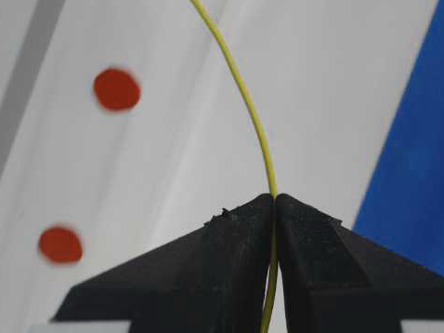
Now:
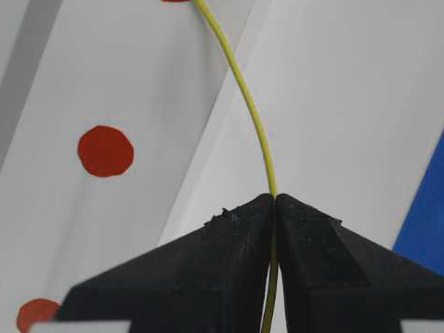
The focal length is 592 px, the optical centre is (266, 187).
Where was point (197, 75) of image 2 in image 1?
[194, 23]
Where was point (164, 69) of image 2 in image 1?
[166, 18]
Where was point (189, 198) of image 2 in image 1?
[190, 138]
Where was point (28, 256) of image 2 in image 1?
[50, 185]
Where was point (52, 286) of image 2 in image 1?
[71, 212]
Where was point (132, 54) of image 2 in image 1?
[138, 5]
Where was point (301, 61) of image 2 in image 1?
[284, 15]
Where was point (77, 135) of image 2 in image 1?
[92, 76]
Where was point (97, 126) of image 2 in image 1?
[109, 68]
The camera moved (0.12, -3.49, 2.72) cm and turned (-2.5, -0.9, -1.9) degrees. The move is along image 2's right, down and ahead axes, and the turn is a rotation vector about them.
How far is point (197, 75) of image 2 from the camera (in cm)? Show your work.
Same point in image 1: (194, 23)
Lens distortion: small
With the camera's turn undone = (194, 23) rotated by (2.5, 0.9, 1.9) degrees = (208, -7)
Parallax in y = -7 - 75 = -82 px
Pixels from centre = -7 - 187 = -194 px
Depth = (focal length · move down - pixels from centre · move ahead) / parallax = (592 · (-3.49) - (-194) · 2.72) / (-82) = (-2066.08 - (-527.68)) / (-82) = -1538.4 / (-82) = 18.8 cm
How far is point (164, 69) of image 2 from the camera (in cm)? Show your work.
Same point in image 1: (166, 18)
Lens distortion: small
With the camera's turn undone = (166, 18) rotated by (2.5, 0.9, 1.9) degrees = (180, -13)
Parallax in y = -13 - 69 = -82 px
Pixels from centre = -13 - 187 = -200 px
Depth = (focal length · move down - pixels from centre · move ahead) / parallax = (592 · (-3.49) - (-200) · 2.72) / (-82) = (-2066.08 - (-544)) / (-82) = -1522.08 / (-82) = 18.6 cm
